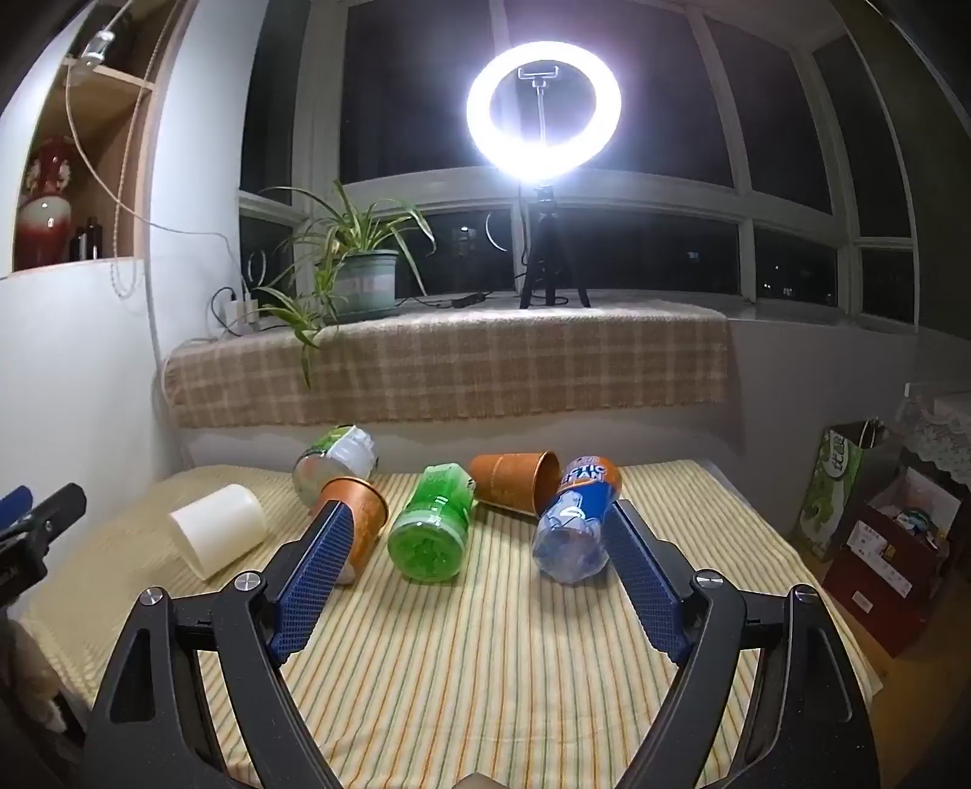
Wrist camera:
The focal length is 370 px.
(1) If you cut the photo vertically between the orange cup at (521, 480) and the white cup at (213, 530), would the white cup at (213, 530) be on the left-hand piece?
Solution: Yes
(2) If the white cup at (213, 530) slid steadily rightward across the picture while the green bottle at (429, 532) stayed put, would their side-to-side gap shrink at first?
Solution: Yes
